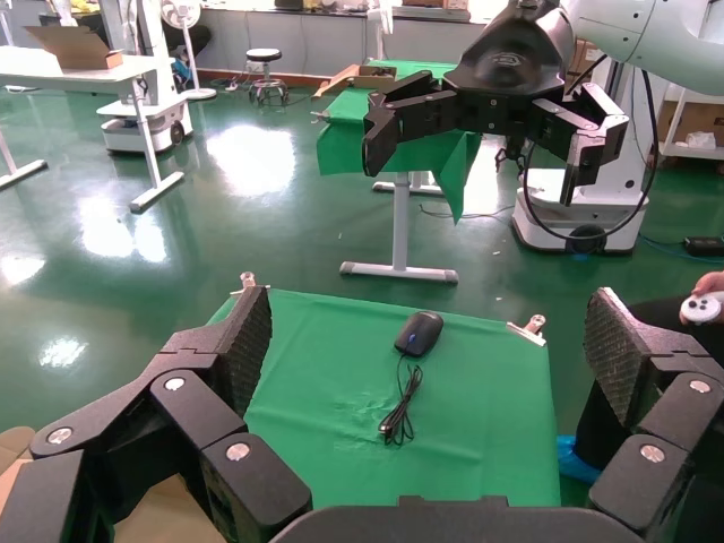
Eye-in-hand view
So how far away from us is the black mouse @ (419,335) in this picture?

0.84 metres

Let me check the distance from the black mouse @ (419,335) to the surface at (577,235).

2.15 metres

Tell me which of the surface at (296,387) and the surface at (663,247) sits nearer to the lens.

the surface at (296,387)

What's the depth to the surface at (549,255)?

2.71 metres

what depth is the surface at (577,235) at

2.66 metres

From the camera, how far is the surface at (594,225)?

2.63 metres

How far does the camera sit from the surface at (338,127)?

1.92 metres

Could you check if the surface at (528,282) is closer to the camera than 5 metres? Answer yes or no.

yes

